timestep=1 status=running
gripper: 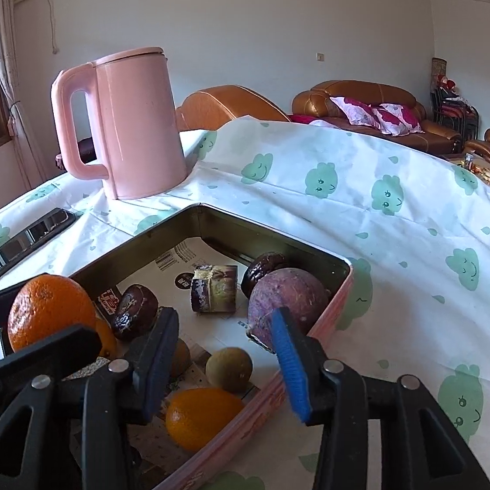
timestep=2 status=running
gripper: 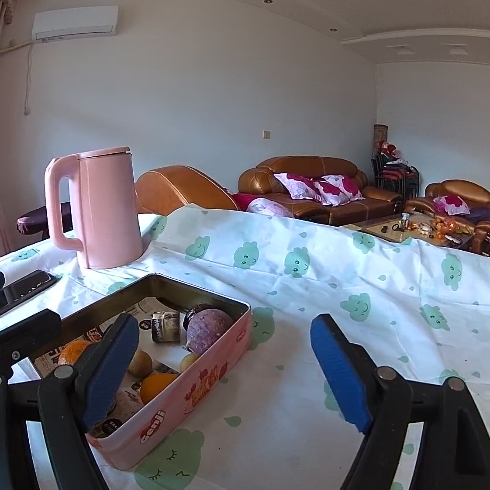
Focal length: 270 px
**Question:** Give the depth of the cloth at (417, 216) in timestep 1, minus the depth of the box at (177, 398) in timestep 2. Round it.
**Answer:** 0.09 m.

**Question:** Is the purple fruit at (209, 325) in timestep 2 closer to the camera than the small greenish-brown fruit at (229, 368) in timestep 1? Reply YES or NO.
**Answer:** NO.

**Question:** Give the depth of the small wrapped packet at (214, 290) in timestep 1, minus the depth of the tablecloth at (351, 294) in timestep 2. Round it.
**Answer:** -0.19 m.

